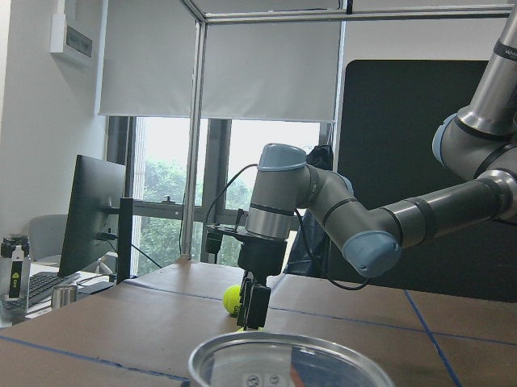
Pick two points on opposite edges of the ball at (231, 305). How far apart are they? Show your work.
Actual span: about 6.7 cm
Edge pixels: (231, 286), (232, 316)
Span in the image = sqrt((232 - 231)^2 + (316 - 286)^2) = 30 px
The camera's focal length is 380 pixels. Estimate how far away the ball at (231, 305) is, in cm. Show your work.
Distance from the camera = focal length * actual span / span in the image = 380 * 6.7 / 30 = 84.9 cm
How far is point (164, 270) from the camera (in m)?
1.230
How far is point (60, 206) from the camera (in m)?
2.499
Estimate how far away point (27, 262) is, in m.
0.927
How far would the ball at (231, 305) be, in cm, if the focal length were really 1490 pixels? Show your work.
Distance from the camera = focal length * actual span / span in the image = 1490 * 6.7 / 30 = 332.8 cm
